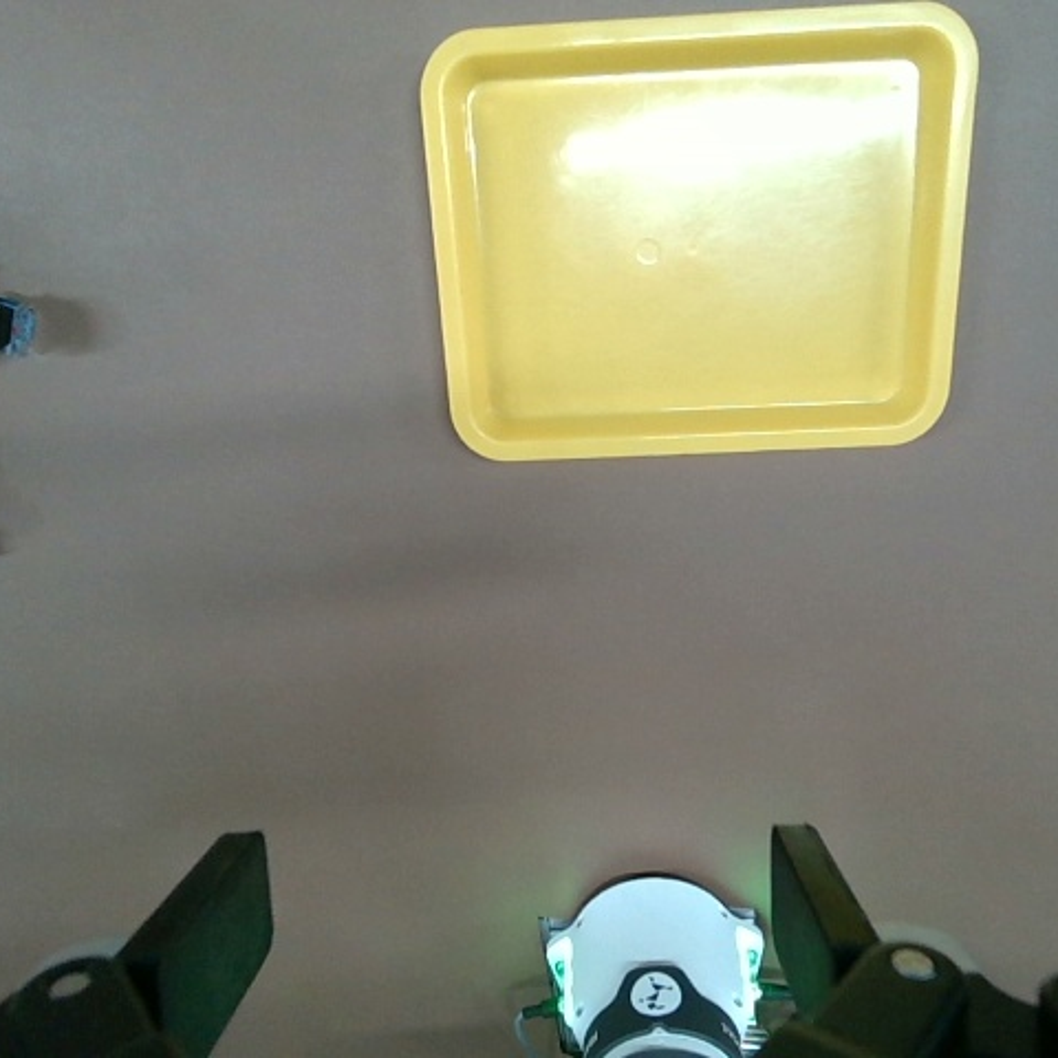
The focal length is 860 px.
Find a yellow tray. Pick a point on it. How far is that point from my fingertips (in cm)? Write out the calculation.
Where the fingertips would meet: at (522, 843), depth: about 16.4 cm
Yellow tray: at (697, 214), depth: about 55.7 cm
Forward = object depth - fingertip depth = 55.7 - 16.4 = 39.3 cm
Right of the fingertips: about 8.9 cm
Down from the fingertips: about -26.8 cm
Distance = sqrt(forward^2 + right^2 + down^2) = sqrt(39.3^2 + 8.9^2 + (-26.8)^2) = 48.4 cm
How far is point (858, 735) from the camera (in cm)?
67.4
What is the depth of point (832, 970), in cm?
11.4
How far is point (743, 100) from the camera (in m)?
0.53
